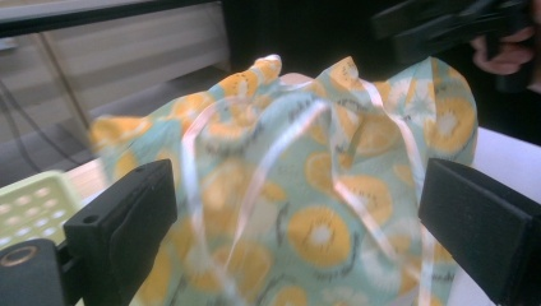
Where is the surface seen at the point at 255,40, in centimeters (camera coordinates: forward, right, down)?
(159.0, -7.8, -64.9)

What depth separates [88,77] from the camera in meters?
1.252

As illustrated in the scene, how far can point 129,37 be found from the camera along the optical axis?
1324 millimetres

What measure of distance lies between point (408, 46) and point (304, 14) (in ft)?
4.029

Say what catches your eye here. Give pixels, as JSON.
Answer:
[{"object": "bag", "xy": [306, 191]}]

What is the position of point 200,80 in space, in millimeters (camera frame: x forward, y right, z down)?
(1922, -476, -499)

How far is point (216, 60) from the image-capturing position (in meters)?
1.777

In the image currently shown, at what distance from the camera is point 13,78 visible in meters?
1.049

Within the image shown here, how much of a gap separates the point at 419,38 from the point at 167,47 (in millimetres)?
1516

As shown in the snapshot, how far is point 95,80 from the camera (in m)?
1.277

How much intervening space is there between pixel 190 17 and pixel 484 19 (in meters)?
1.587

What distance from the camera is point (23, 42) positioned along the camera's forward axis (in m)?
1.033

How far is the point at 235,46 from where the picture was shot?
1.699 meters

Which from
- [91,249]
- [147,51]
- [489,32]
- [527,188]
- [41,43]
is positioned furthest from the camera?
[147,51]

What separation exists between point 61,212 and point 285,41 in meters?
1.369

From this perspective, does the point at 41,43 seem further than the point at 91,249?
Yes

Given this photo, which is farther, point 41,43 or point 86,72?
point 86,72

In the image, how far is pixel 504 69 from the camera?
0.780 feet
